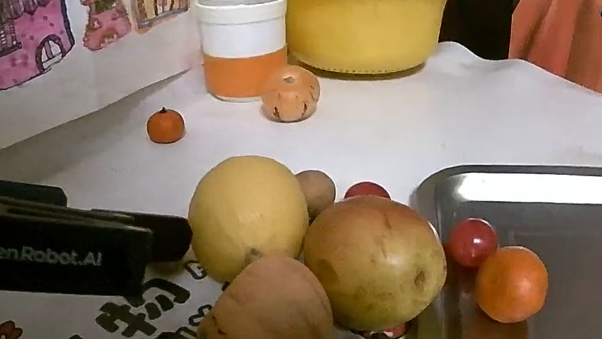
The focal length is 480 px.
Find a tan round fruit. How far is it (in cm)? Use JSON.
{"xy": [374, 253], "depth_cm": 16.1}
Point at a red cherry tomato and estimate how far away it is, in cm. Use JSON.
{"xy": [473, 239], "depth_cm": 20.8}
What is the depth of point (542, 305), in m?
0.188
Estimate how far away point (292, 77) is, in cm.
36.4
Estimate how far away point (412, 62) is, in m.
0.445
